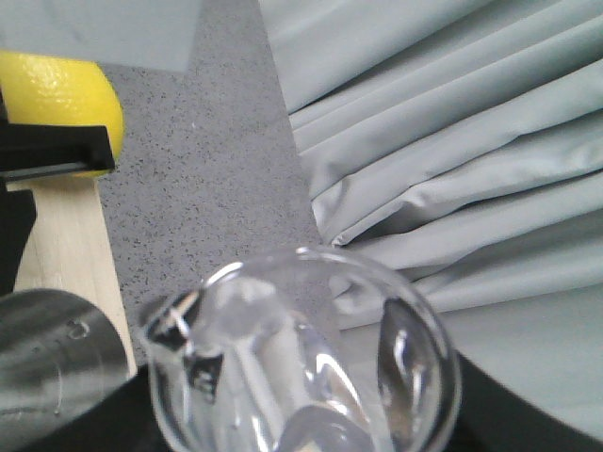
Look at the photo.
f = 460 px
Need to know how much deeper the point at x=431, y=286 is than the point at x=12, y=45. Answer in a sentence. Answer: The point at x=431, y=286 is more remote from the camera than the point at x=12, y=45 by 0.442 meters.
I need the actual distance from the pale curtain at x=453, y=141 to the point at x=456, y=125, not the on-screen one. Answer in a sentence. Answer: The Euclidean distance from the pale curtain at x=453, y=141 to the point at x=456, y=125 measures 0.027 meters.
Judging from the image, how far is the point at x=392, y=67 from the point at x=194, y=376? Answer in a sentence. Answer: The point at x=194, y=376 lies at a distance from the point at x=392, y=67 of about 0.538 meters.
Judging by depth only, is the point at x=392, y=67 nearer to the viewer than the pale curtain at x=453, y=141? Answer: No
